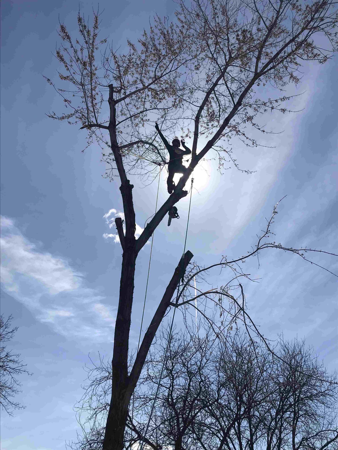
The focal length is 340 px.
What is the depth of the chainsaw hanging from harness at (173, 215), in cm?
643.8
